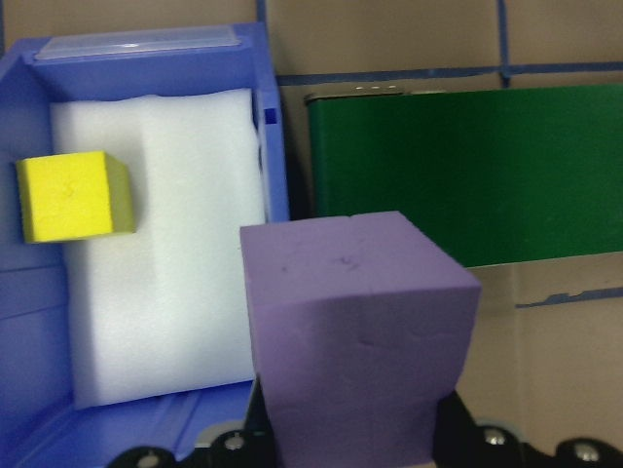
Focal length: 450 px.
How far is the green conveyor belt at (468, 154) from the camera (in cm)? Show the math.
Actual size ≈ 14.5 cm
Edge pixels: (465, 92), (474, 265)
Apparent size = √((474 - 465)² + (265 - 92)²) = 173 px
Depth = focal length × actual size / apparent size = 450 × 14.5 / 173 = 37.7 cm
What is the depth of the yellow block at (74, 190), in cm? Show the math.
Actual size ≈ 6.1 cm
Edge pixels: (70, 154), (80, 238)
Apparent size = √((80 - 70)² + (238 - 154)²) = 85 px
Depth = focal length × actual size / apparent size = 450 × 6.1 / 85 = 32.3 cm
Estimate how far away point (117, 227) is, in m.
0.340
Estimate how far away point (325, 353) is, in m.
0.114
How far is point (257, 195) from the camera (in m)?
0.399
